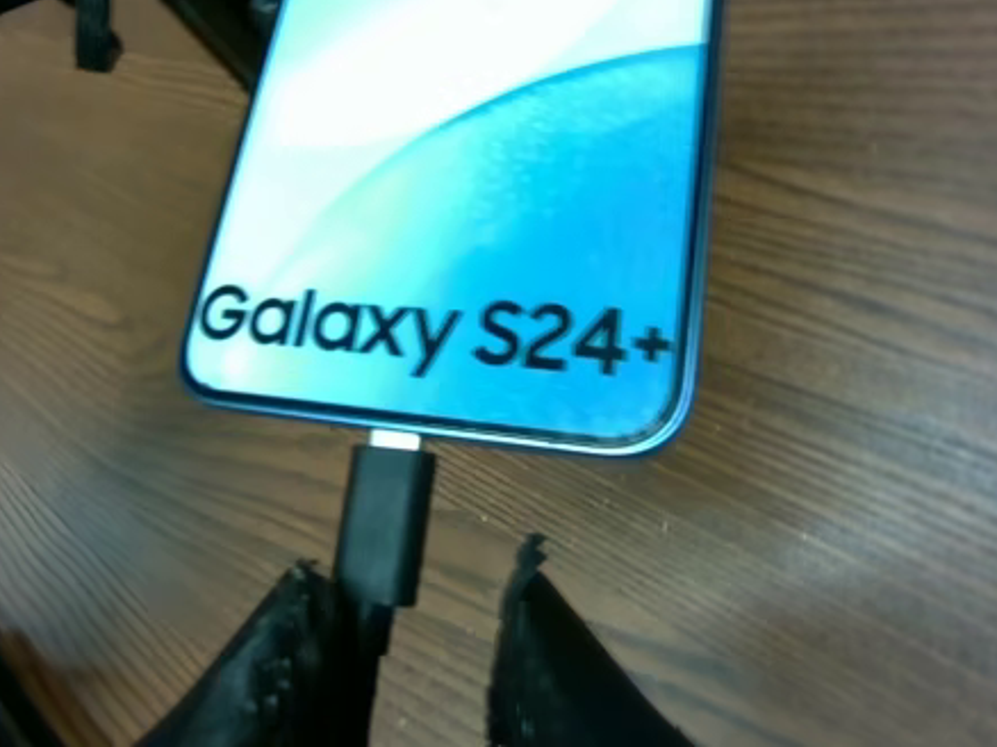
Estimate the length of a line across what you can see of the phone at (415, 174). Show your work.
Actual span ≈ 7.3 cm
Edge pixels: (234, 163), (709, 194)
Span in the image = sqrt((709 - 234)^2 + (194 - 163)^2) = 476 px
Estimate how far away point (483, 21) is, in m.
0.11
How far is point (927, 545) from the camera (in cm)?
21.3
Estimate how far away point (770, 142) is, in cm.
26.9
